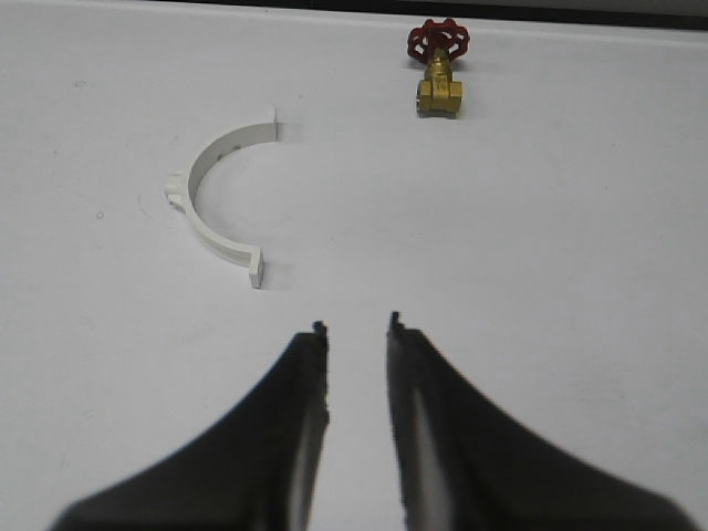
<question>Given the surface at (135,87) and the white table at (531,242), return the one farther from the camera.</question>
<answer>My answer is the surface at (135,87).</answer>
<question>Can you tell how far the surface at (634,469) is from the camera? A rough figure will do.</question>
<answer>It's about 31 centimetres away.</answer>
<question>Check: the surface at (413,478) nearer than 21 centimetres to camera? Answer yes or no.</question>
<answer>Yes</answer>
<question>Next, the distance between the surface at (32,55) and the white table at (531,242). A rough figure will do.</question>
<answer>Around 44 centimetres, point to point.</answer>
